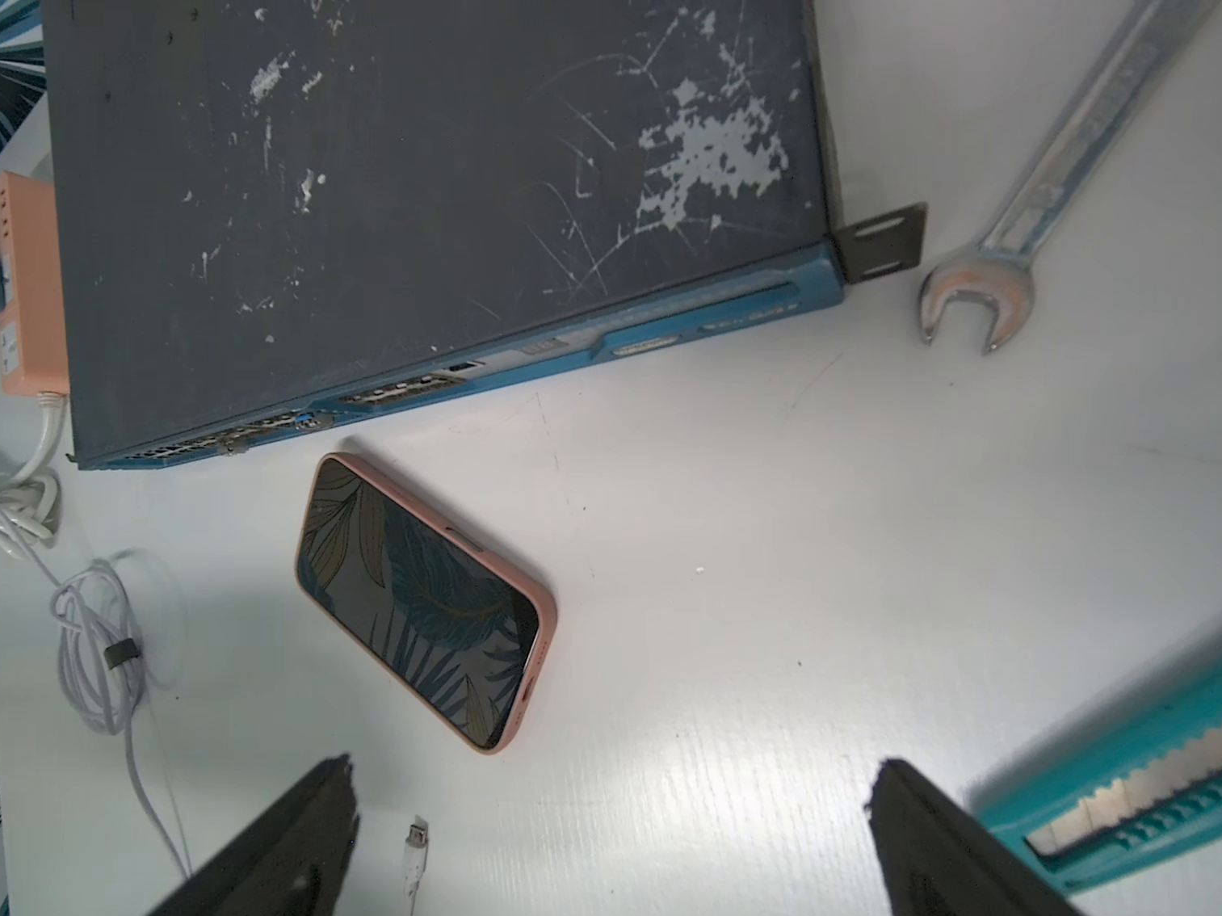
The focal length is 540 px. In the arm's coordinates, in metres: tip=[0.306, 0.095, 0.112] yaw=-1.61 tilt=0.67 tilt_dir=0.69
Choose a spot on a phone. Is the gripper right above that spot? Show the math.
Phone: pixel (452, 617)
Going straight down, the gripper lands at: (752, 643)
Error right in the picture ≈ -0.128 m
Error up in the picture ≈ -0.005 m (measured in the arm's xy plane; from this camera angle, the point appears above the landing spot)
Picture right, in the arm's axes = (cos(yaw), sin(yaw)) = (cos(-1.61), sin(-1.61)) = (-0.039, -0.999)
Picture up, in the arm's axes = (-sin(yaw), cos(yaw)) = (0.999, -0.039)
Move = error right × picture right + error up × picture up = -0.128 × (-0.039, -0.999) + (-0.005) × (0.999, -0.039) = (0.000, 0.128) m
Target = tip + move = (0.306, 0.095) + (0.000, 0.128) = (0.306, 0.223) m
Length of the move = √(0.000² + 0.128²) = 0.128 m
Lined up (within 0.02 m)? 0.128 ≥ 0.02, so no
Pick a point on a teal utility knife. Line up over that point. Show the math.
Teal utility knife: pixel (1152, 789)
Going straight down, the gripper lands at: (752, 643)
Error right in the picture ≈ 0.102 m
Error up in the picture ≈ -0.021 m
Picture right, in the arm's axes = (cos(yaw), sin(yaw)) = (cos(-1.61), sin(-1.61)) = (-0.039, -0.999)
Picture up, in the arm's axes = (-sin(yaw), cos(yaw)) = (0.999, -0.039)
Move = error right × picture right + error up × picture up = 0.102 × (-0.039, -0.999) + (-0.021) × (0.999, -0.039) = (-0.025, -0.101) m
Target = tip + move = (0.306, 0.095) + (-0.025, -0.101) = (0.281, -0.006) m
Length of the move = √((-0.025)² + (-0.101)²) = 0.104 m
Lined up already (within 0.02 m)? 0.104 ≥ 0.02, so no
